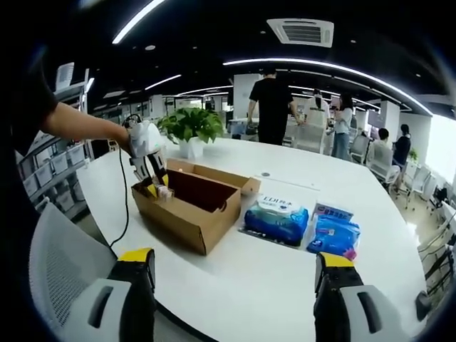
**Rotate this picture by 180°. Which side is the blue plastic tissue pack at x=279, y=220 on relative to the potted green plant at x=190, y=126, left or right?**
Left.

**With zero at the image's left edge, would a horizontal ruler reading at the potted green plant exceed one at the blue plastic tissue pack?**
No.

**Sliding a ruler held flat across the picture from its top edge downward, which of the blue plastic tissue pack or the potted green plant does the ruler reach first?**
The potted green plant.

